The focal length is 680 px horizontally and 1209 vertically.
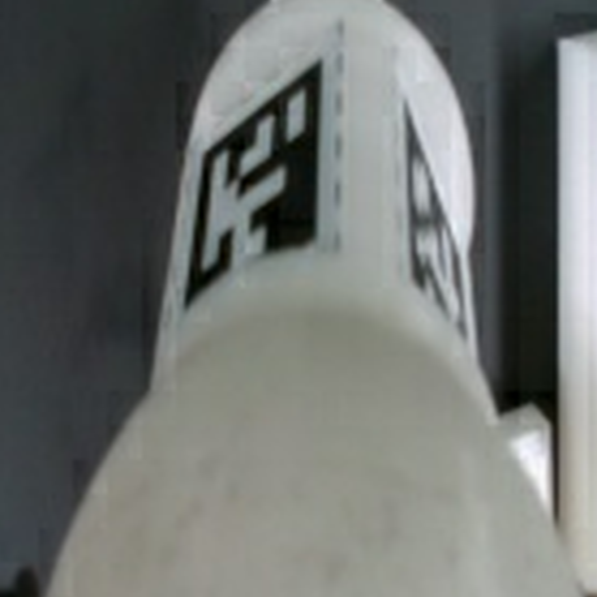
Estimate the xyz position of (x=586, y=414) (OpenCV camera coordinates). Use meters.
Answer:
(0.079, 0.018, 0.194)

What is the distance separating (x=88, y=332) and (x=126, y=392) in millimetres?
14

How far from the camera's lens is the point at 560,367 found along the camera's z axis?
0.205 meters

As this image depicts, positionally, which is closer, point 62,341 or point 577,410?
point 62,341

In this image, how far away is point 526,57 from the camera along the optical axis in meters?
0.195

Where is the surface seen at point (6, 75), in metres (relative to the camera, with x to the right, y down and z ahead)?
(-0.072, -0.031, 0.163)

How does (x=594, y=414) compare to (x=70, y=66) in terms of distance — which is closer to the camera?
(x=70, y=66)

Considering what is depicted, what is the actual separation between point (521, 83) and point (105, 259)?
0.389 ft

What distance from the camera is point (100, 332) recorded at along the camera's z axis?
7.03 inches

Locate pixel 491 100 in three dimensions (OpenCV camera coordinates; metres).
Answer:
(0.054, -0.031, 0.194)

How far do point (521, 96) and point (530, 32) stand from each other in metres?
0.010

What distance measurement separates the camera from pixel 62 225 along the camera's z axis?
172 mm

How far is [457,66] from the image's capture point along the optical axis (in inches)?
7.50

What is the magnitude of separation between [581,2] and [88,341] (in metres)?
0.147

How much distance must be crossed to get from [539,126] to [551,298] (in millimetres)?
30

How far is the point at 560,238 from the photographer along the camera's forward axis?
0.201 metres

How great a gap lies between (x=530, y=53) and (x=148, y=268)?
0.111m

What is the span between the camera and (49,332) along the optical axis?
17.5 centimetres

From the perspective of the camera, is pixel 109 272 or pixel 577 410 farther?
pixel 577 410

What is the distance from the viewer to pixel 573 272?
0.643 ft

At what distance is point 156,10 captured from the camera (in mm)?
169
